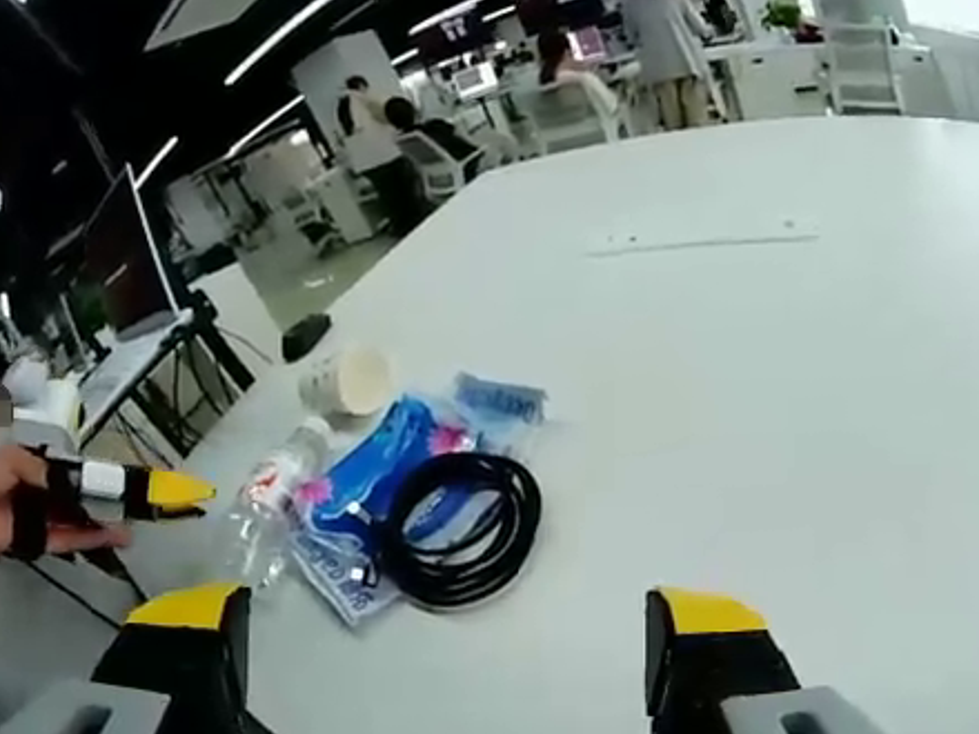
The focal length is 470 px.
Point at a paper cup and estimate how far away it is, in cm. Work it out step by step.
Pixel: (350, 381)
Endpoints: (301, 381), (390, 381)
Apparent span = 390 − 301 = 89 px
Physical span ≈ 9.3 cm
Depth = focal length × physical span / apparent span = 470 × 9.3 / 89 = 49.1 cm
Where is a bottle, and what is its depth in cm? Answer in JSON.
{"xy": [250, 557], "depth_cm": 36.9}
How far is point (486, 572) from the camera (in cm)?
25.7
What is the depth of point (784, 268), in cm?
35.7
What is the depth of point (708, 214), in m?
0.501
